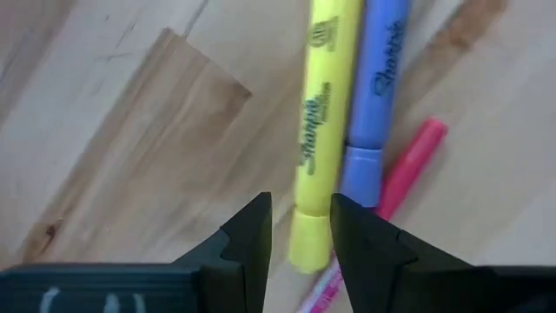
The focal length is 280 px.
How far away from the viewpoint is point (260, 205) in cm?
9.1

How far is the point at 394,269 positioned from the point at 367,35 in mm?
80

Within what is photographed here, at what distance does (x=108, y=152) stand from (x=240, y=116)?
6.1 centimetres

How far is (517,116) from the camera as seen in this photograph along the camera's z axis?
12.4 centimetres

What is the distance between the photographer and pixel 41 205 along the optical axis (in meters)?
0.128

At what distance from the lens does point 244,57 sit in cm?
11.6

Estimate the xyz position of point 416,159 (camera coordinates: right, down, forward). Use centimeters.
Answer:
(5.8, 0.0, 11.9)

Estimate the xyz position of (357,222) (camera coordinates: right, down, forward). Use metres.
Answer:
(0.022, 0.018, 0.081)

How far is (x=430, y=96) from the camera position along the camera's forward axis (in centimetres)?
12.2

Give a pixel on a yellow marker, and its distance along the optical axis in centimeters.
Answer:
(317, 138), 10.7 centimeters

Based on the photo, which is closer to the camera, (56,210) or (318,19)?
(318,19)

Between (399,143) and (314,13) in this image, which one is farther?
(399,143)

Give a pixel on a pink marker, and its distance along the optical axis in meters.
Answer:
[408,169], 0.119 meters

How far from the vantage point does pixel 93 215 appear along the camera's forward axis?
130mm

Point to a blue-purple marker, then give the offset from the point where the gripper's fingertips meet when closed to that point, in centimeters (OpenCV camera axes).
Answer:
[377,96], offset (2.6, -4.3, -0.6)

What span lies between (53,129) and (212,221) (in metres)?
0.079

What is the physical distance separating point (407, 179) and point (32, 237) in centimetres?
17.4

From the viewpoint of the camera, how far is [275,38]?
0.114m

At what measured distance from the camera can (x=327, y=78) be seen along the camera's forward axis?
10.1 centimetres
